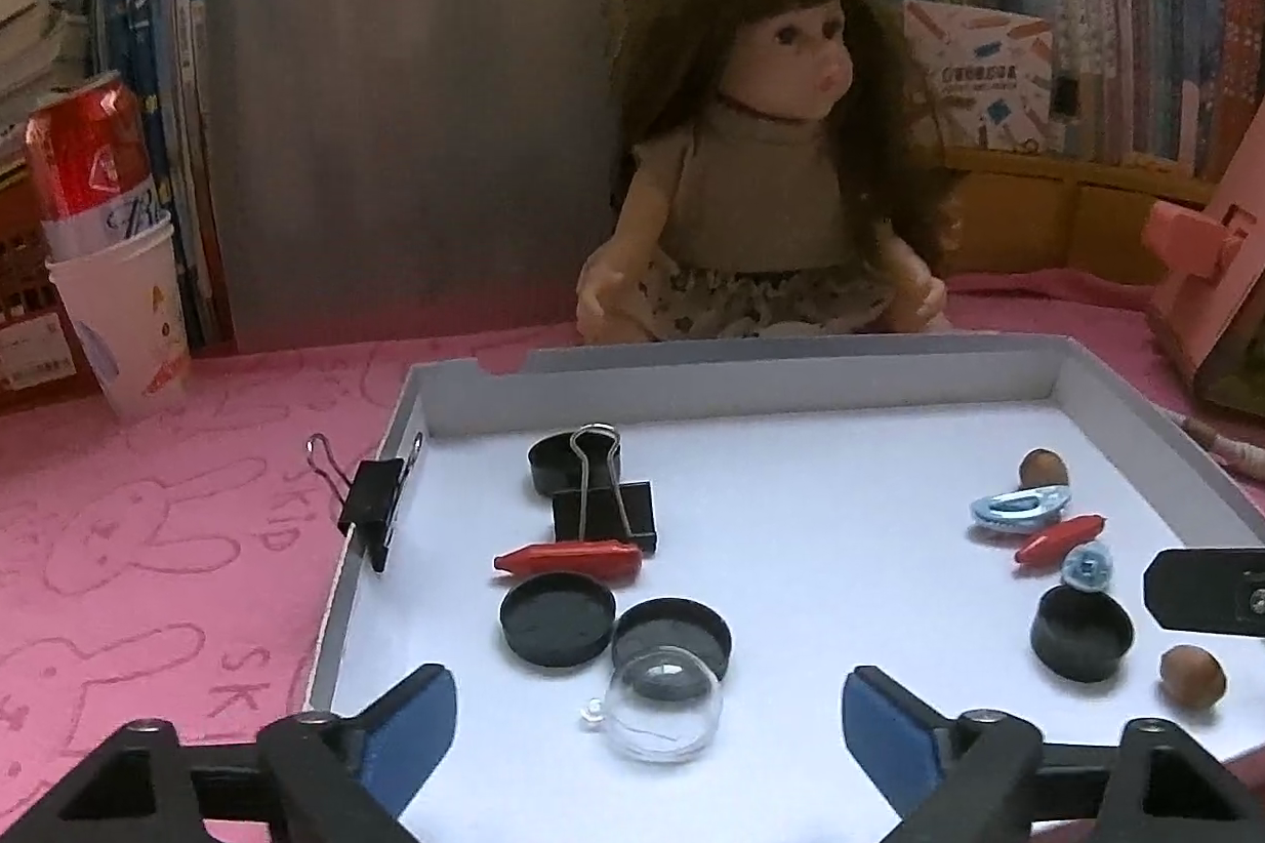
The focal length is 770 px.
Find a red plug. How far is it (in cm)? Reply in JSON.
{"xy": [567, 559], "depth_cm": 23.5}
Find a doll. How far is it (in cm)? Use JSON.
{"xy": [760, 185], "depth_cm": 35.0}
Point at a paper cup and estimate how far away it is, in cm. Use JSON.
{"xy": [116, 257], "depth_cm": 29.8}
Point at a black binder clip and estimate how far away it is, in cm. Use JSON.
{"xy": [606, 503], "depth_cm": 25.2}
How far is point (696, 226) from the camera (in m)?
0.368
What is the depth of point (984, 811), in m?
0.073
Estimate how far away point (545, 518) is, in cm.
26.7
